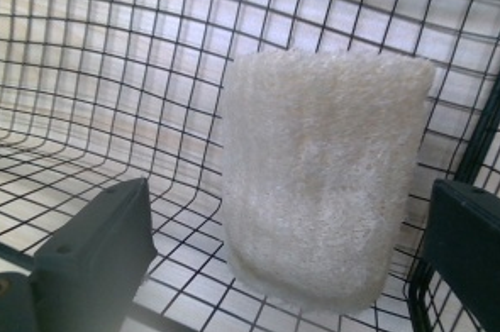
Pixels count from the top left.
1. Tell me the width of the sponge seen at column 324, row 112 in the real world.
Around 5.5 centimetres.
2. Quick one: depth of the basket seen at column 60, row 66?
Around 19.4 centimetres.
